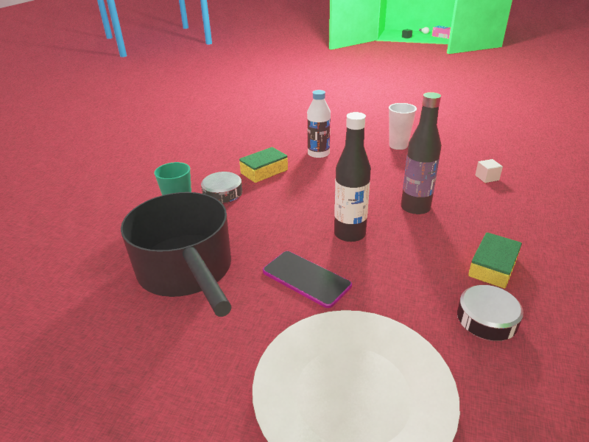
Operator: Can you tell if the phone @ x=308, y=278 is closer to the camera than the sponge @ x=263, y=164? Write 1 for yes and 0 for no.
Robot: 1
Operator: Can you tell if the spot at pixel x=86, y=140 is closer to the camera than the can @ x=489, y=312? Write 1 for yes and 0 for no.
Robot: 0
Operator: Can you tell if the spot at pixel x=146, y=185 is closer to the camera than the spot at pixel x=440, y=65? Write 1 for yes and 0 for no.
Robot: 1
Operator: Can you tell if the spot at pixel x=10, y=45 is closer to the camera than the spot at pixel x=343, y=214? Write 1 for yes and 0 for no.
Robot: 0
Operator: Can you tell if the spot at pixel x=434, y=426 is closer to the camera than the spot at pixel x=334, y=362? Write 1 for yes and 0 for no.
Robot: 1
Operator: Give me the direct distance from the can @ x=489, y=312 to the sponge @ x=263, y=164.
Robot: 22.4 inches
